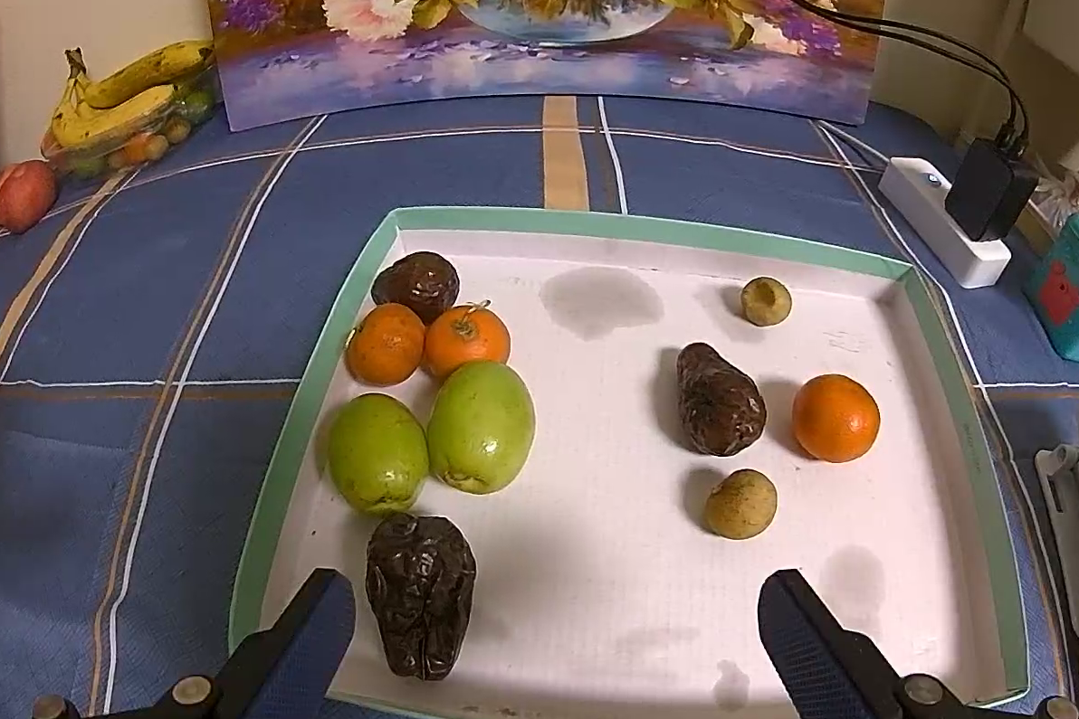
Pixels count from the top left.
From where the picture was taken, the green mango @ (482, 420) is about 19.0cm away.
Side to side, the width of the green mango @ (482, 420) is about 3.7cm.
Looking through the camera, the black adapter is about 25.1cm away.
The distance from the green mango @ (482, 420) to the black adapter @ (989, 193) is 34.4cm.
